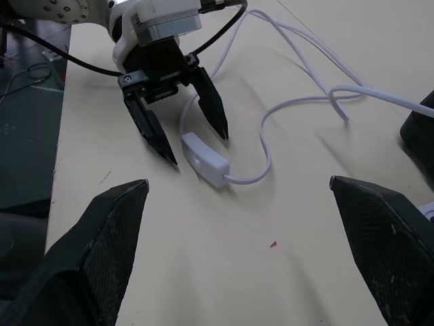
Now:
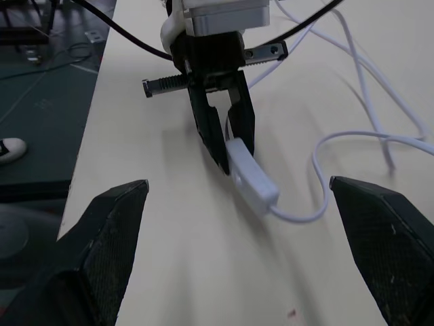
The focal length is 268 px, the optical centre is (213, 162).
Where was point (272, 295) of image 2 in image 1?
[253, 235]
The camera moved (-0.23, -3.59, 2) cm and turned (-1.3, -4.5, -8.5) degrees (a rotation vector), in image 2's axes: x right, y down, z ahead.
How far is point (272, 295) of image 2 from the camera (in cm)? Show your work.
In image 1: (253, 235)
Lens distortion: small
Without the rotation = (253, 235) rotated by (1.3, 4.5, 8.5) degrees = (263, 236)
Shift in y = 236 - 295 = -59 px
Pixels from centre = 236 - 162 = 74 px
Depth = (focal length * move down - pixels from centre * move ahead) / shift = (268 * (-3.59) - 74 * 2) / (-59) = (-962.12 - 148) / (-59) = -1110.12 / (-59) = 18.8 cm
